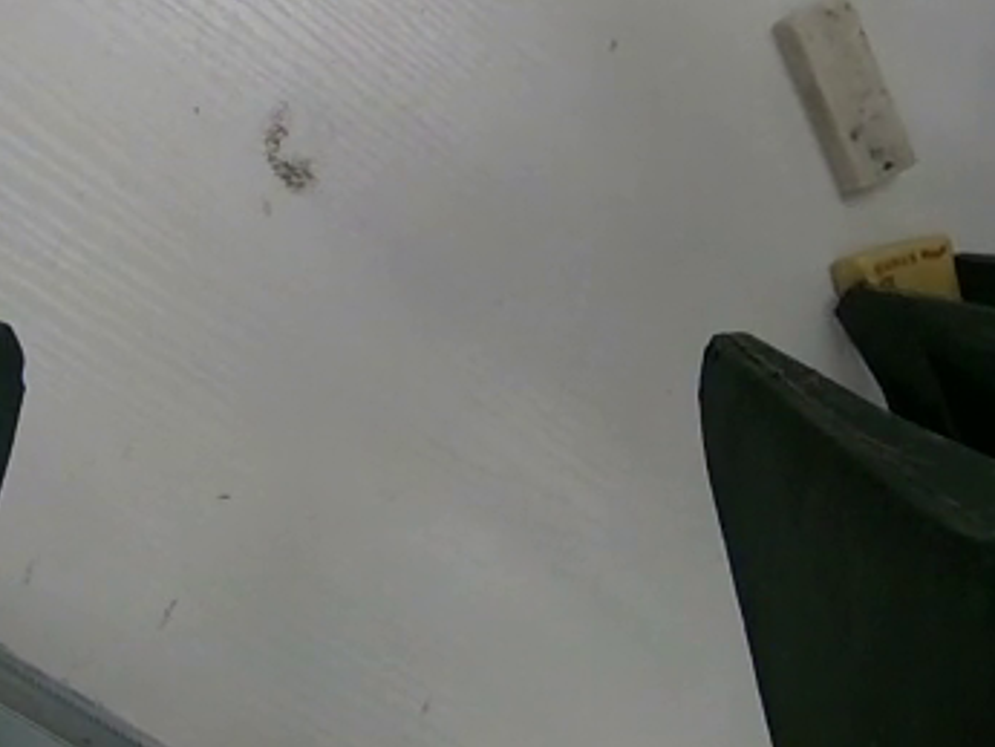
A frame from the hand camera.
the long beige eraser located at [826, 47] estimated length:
5 centimetres
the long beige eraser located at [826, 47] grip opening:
2 centimetres
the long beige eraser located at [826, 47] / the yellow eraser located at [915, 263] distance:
7 centimetres
